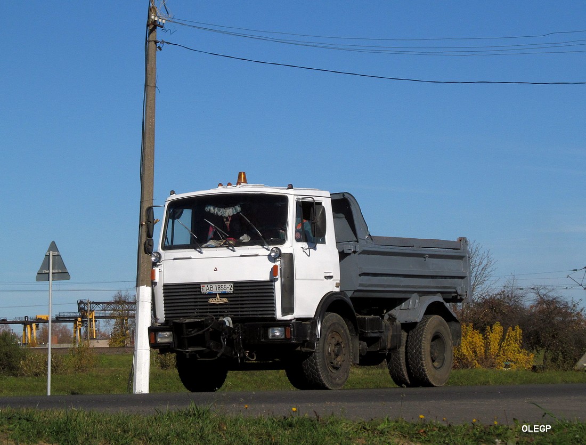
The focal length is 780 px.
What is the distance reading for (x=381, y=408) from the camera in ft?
24.1

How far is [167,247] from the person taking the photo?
11211mm

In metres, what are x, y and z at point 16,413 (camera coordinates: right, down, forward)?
(-2.22, 1.53, 6.21)

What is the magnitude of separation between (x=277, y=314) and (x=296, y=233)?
3.89ft

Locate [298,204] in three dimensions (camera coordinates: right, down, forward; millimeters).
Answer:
(72, -249, 10977)

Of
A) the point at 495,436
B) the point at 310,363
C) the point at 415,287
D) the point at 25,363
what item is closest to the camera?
the point at 495,436

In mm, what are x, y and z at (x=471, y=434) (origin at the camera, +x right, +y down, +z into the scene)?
(1341, 1587, 5824)

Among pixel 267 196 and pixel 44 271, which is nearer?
pixel 267 196

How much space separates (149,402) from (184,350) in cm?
188

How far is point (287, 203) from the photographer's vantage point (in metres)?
10.8

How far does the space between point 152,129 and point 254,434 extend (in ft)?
32.3

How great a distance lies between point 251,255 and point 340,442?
5.25 metres

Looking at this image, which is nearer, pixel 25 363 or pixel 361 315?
pixel 361 315

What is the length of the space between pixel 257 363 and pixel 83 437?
6254mm

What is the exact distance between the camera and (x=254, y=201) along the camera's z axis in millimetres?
10930

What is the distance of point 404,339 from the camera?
13.4 m

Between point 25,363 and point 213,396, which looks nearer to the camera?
point 213,396

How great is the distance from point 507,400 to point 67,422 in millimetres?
4949

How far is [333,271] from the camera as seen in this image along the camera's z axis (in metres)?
11.3

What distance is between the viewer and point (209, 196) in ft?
36.8

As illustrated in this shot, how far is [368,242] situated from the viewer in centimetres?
1201

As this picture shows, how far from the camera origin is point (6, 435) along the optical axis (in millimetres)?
5465

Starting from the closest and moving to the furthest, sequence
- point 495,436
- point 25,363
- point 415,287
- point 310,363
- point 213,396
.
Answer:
point 495,436 < point 213,396 < point 310,363 < point 415,287 < point 25,363
